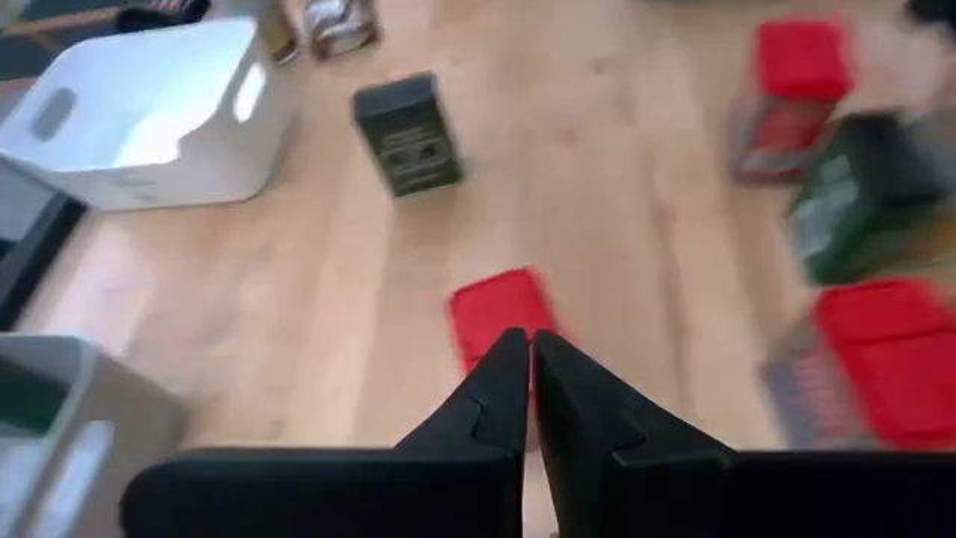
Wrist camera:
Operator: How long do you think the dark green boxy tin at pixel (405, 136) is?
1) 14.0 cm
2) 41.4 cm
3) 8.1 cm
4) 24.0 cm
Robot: 3
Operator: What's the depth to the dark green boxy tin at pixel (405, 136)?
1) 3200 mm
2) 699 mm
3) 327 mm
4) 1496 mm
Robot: 3
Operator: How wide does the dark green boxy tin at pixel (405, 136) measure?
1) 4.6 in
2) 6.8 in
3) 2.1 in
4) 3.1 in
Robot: 3
